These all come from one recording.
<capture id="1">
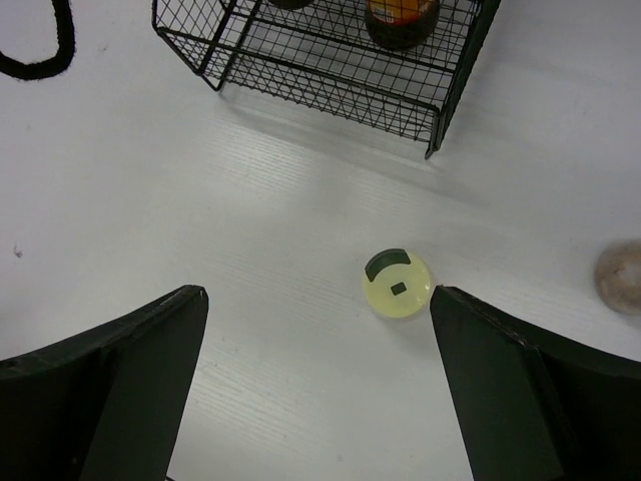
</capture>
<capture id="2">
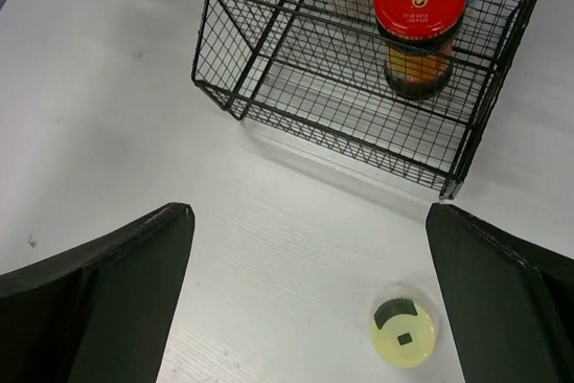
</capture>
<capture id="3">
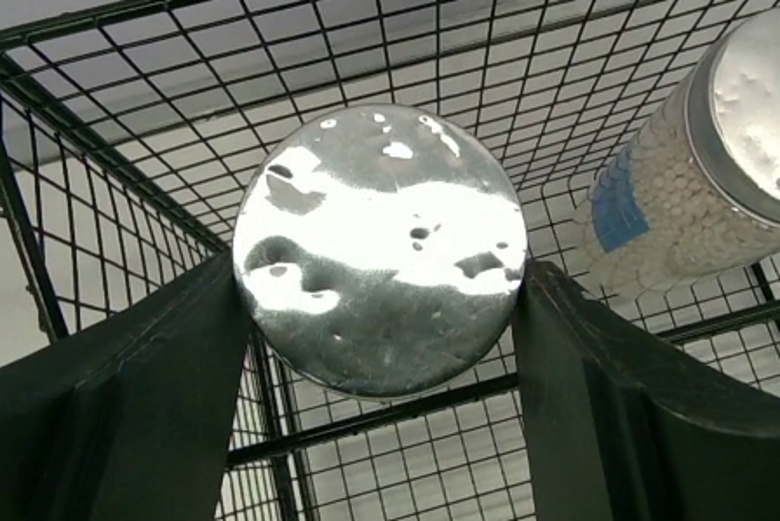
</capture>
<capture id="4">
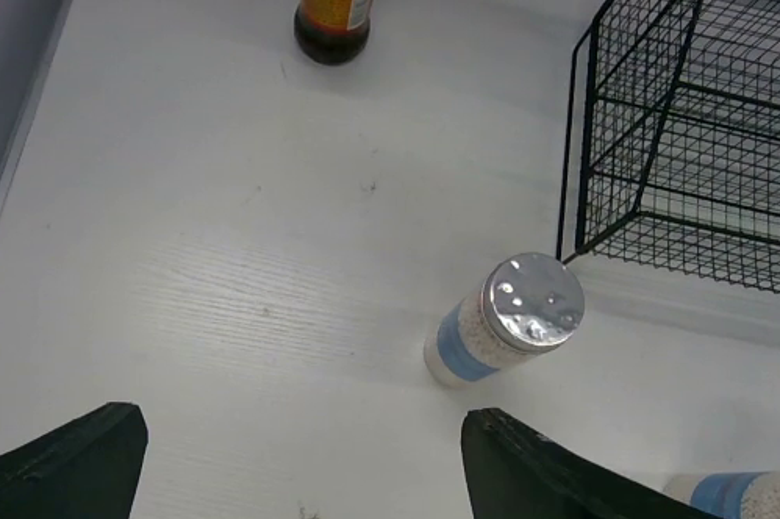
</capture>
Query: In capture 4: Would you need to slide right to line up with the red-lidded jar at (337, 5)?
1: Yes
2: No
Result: 1: Yes
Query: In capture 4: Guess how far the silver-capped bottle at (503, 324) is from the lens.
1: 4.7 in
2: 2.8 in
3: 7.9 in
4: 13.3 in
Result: 4: 13.3 in
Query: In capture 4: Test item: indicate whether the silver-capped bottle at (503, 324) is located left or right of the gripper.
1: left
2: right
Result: 2: right
